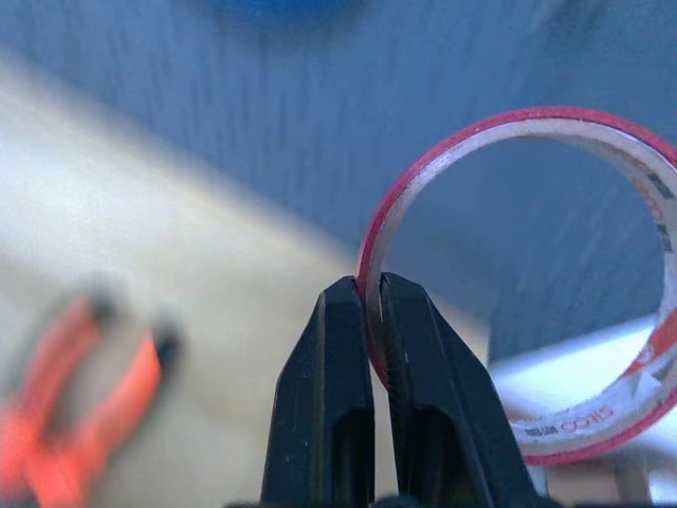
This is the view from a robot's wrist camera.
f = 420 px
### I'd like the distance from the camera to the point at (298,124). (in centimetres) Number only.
23.8

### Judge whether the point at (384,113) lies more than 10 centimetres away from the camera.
Yes.

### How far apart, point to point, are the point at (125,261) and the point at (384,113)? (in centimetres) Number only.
17.1

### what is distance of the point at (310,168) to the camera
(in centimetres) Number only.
26.3

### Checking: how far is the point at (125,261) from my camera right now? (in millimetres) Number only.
244

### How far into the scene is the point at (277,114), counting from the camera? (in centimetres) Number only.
23.6

